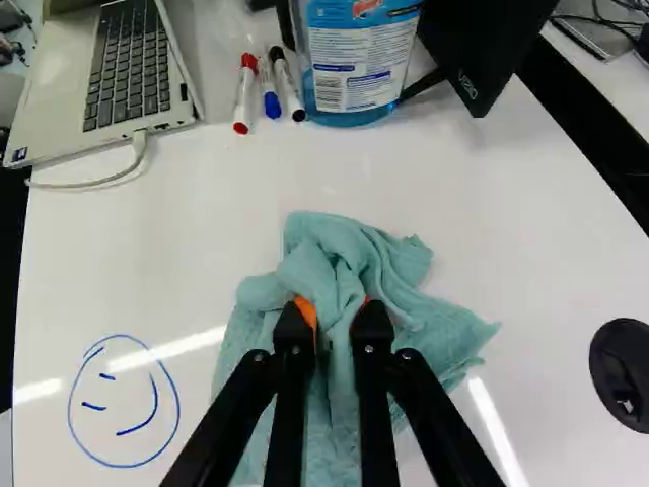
Query: Is the blue bottle at (355, 61) more than 100 millimetres from where the picture was taken? Return a boolean.
Result: true
Query: What distance separates the spot at pixel (554, 392) from the camera? Tell me briefly.
Result: I'd estimate 188 millimetres.
Query: How far does the spot at pixel (155, 303) sit from the spot at pixel (564, 237)? Tell me briefly.
Result: approx 387 millimetres
Query: the depth at the spot at pixel (564, 237)? Tell me briefly.
Result: Maybe 232 millimetres.
Query: Which is farther from the spot the photo was taken from, the spot at pixel (411, 201) or the spot at pixel (384, 432)? Tell me briefly.
Result: the spot at pixel (411, 201)
Query: Depth of the spot at pixel (95, 245) from the viewer? Tell me briefly.
Result: Somewhere near 233 millimetres.
Query: Give the depth of the spot at pixel (155, 303) relative to the camera. Tell me briefly.
Result: 213 millimetres from the camera.
Query: How far into the scene is the spot at pixel (398, 25), counting from the camera? Tell me briefly.
Result: I'd estimate 195 millimetres.
